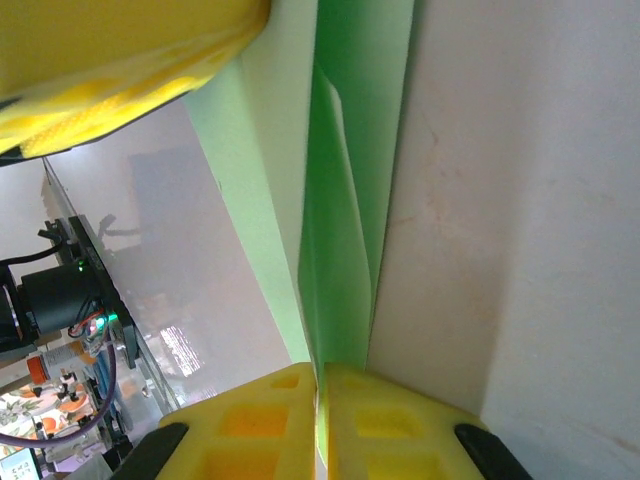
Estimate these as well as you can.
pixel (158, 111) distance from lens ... 0.144 m.
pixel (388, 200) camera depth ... 0.066 m.
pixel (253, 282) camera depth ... 0.120 m.
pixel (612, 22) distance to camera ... 0.038 m.
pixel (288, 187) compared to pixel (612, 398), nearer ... Pixel (612, 398).
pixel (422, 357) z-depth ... 0.071 m.
